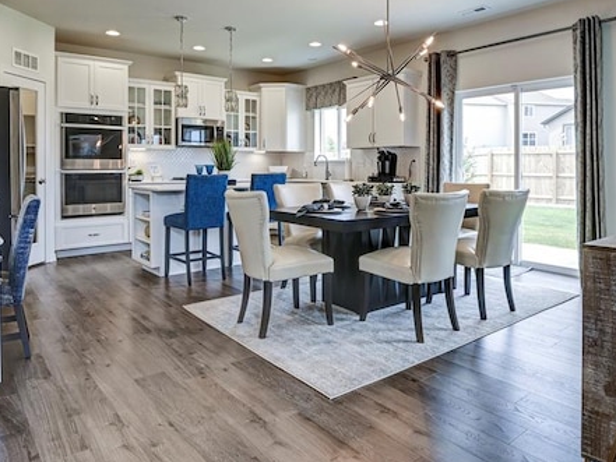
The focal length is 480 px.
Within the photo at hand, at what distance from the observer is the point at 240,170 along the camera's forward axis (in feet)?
26.9

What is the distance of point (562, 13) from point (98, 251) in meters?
6.12

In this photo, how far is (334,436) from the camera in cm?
205

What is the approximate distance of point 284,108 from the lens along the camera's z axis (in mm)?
8008

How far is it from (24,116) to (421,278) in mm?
4628

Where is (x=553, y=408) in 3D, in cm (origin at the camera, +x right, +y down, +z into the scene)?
(115, 83, 225)

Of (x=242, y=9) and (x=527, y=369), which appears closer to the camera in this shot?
(x=527, y=369)

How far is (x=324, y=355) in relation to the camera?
290cm

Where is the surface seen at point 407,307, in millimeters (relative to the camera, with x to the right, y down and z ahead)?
(795, 612, 3847)

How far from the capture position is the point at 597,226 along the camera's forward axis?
14.6ft

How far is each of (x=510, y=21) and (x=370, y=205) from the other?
9.56 feet

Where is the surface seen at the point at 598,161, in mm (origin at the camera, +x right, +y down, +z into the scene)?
(2724, -656, 4427)

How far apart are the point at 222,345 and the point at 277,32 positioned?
423 cm

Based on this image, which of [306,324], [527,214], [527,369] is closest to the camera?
[527,369]

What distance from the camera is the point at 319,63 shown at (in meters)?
7.74

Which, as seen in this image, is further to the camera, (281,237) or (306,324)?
(281,237)

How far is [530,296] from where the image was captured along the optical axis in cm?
415

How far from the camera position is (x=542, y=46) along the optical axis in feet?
16.1

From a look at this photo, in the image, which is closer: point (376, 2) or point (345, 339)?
point (345, 339)

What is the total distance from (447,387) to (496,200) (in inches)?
58.2

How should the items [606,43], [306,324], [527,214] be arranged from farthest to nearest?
1. [527,214]
2. [606,43]
3. [306,324]

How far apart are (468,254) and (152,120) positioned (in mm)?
5184

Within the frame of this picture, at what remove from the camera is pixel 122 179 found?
21.0 ft
